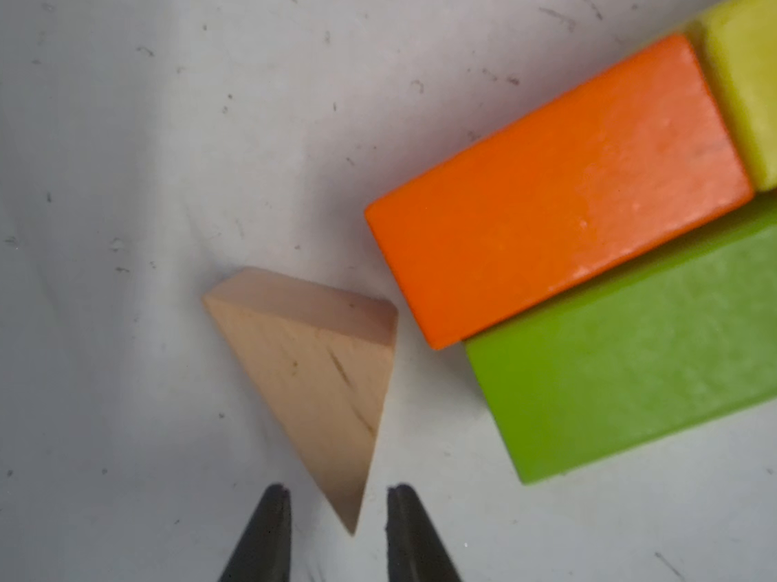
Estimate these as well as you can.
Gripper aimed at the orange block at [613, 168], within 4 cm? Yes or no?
no
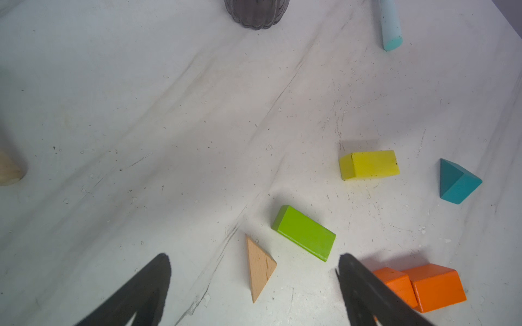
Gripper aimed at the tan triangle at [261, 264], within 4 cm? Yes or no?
no
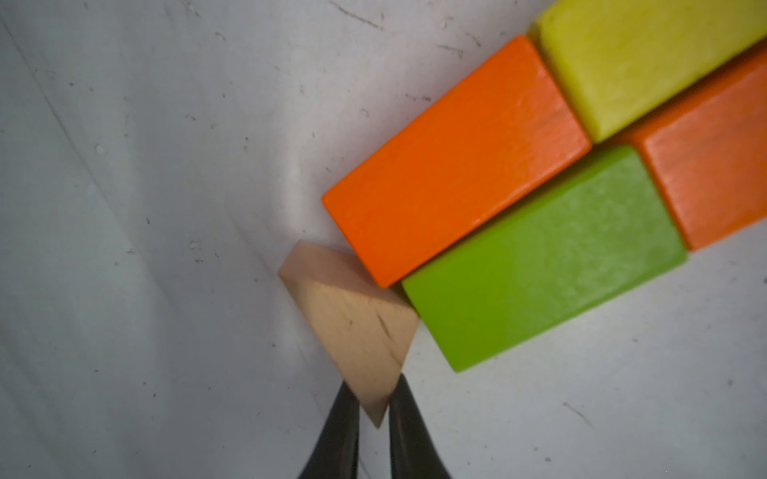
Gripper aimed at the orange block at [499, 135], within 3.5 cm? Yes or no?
no
